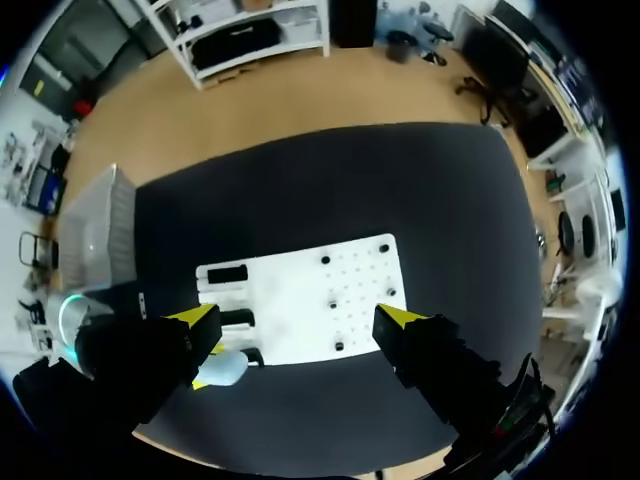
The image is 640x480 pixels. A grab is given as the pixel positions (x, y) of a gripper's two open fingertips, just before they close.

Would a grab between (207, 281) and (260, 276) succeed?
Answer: Yes

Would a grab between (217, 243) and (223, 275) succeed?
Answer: No

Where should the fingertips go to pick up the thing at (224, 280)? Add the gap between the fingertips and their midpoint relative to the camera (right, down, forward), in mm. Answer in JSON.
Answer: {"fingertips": [[230, 260], [233, 289]], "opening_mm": 42, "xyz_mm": [-105, 59, 284]}

